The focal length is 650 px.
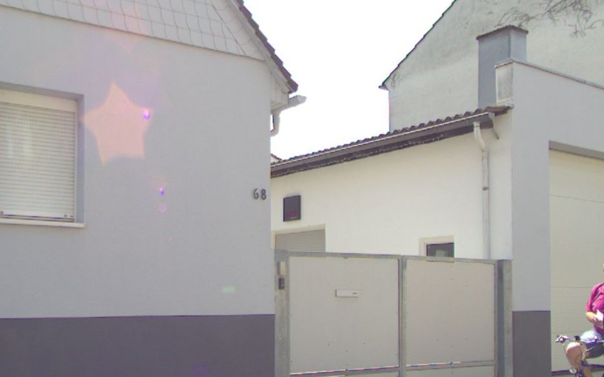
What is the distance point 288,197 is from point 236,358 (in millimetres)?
7053

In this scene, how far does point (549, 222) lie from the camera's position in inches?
470

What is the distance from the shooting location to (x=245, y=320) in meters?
7.37

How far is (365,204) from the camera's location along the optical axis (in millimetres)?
12633

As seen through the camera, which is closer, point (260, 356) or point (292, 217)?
point (260, 356)

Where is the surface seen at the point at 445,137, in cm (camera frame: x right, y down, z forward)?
(228, -77, 1148)

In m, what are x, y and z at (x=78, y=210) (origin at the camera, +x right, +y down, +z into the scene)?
(-2.19, 0.19, 6.21)

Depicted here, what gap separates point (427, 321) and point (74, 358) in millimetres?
5155

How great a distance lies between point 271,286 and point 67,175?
268cm

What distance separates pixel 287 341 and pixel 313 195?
6.17 m

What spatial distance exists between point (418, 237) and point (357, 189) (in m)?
1.62

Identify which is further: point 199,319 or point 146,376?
point 199,319

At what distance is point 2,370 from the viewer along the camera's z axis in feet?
18.0

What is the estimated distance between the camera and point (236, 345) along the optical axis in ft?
23.6

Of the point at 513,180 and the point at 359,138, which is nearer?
the point at 513,180

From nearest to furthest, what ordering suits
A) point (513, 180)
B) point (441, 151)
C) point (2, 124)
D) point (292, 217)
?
point (2, 124)
point (513, 180)
point (441, 151)
point (292, 217)

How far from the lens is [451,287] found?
9.76 m

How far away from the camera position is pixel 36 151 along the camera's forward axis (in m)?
6.21

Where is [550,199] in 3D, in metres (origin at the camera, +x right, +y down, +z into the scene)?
(4.07, 0.22, 11.94)

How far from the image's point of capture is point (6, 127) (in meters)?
6.03

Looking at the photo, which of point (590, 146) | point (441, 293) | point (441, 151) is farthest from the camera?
point (590, 146)

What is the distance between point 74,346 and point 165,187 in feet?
6.15

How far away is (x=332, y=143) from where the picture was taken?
12.9m
